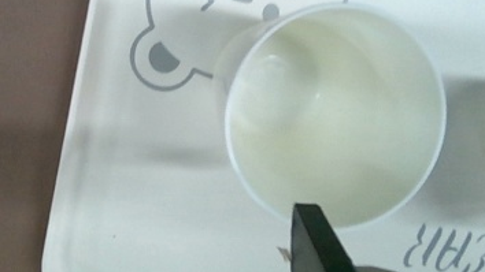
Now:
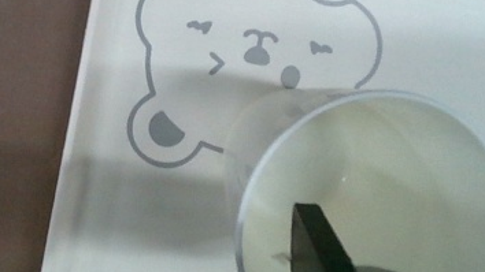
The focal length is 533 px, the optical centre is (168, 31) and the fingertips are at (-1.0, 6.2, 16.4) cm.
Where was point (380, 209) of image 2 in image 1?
[344, 121]
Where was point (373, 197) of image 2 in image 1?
[338, 113]
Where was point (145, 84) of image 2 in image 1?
[146, 18]
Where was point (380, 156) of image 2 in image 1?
[346, 77]
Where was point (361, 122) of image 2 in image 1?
[329, 44]
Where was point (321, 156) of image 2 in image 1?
[296, 80]
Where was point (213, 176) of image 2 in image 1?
[204, 98]
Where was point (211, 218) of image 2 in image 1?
[203, 134]
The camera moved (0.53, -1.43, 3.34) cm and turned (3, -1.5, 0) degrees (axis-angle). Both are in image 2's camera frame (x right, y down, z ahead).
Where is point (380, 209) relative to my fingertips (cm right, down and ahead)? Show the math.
Match in image 1: (344, 121)
Lens distortion: small
With the camera's turn undone = (344, 121) rotated by (-3, 1.5, 0) degrees = (362, 151)
Shift in y = 151 − 209 = -58 px
Pixels from centre = 151 − 31 = 120 px
Depth = (focal length × move down − pixels from centre × move ahead) ÷ shift = (533 × (-1.43) − 120 × 3.34) ÷ (-58) = (-762.19 − 400.8) ÷ (-58) = -1162.99 ÷ (-58) = 20.1 cm
Right of the camera = (x − centre x) × depth ÷ focal length = (380 − 168) × 20.1 ÷ 533 = 8.0 cm
Down from the camera = (y − centre y) × depth ÷ focal length = (209 − 31) × 20.1 ÷ 533 = 6.7 cm
From the fingertips = (right, down, depth) − fingertips = (8.0, 6.7, 20.1) − (-1.0, 6.2, 16.4) = (9.0, 0.5, 3.7) cm
Would closing now pinch that exact spot? no
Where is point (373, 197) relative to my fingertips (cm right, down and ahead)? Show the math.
Match in image 1: (338, 113)
Lens distortion: small
With the camera's turn undone = (338, 113) rotated by (-3, 1.5, 0) degrees = (355, 143)
Shift in y = 143 − 197 = -54 px
Pixels from centre = 143 − 31 = 112 px
Depth = (focal length × move down − pixels from centre × move ahead) ÷ shift = (533 × (-1.43) − 112 × 3.34) ÷ (-54) = (-762.19 − 374.08) ÷ (-54) = -1136.27 ÷ (-54) = 21.0 cm
Right of the camera = (x − centre x) × depth ÷ focal length = (373 − 168) × 21.0 ÷ 533 = 8.1 cm
Down from the camera = (y − centre y) × depth ÷ focal length = (197 − 31) × 21.0 ÷ 533 = 6.5 cm
From the fingertips = (right, down, depth) − fingertips = (8.1, 6.5, 21.0) − (-1.0, 6.2, 16.4) = (9.1, 0.3, 4.6) cm
Would closing now pinch that exact spot? no
